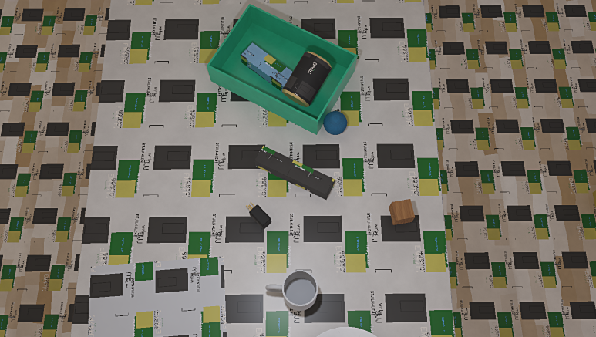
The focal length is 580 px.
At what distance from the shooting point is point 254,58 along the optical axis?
141.8cm

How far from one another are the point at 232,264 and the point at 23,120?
154.9 cm

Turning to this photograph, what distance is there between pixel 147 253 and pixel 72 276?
1044mm

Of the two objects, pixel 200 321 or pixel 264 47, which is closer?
pixel 200 321

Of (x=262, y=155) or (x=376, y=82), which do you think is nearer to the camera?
(x=262, y=155)

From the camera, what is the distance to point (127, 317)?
1.245 meters

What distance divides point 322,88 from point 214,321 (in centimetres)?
61.2

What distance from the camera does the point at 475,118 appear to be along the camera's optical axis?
2.398 m

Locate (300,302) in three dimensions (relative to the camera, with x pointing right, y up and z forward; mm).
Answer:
(5, -291, 1251)

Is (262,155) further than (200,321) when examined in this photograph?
Yes

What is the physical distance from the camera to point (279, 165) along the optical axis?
1.324 metres

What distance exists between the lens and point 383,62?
4.786 feet

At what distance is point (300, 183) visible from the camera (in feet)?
4.328

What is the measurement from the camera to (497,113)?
240.5cm

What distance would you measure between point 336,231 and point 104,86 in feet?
2.227

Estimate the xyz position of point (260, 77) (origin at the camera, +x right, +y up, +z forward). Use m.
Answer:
(-0.092, 0.227, 1.441)

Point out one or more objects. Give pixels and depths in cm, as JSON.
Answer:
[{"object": "plug", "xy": [259, 216], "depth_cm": 128.5}, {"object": "ball", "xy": [335, 123], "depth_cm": 134.3}, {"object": "mug", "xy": [298, 289], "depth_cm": 126.1}, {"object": "block", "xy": [402, 211], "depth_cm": 128.1}]

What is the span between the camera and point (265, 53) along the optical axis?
4.668 ft
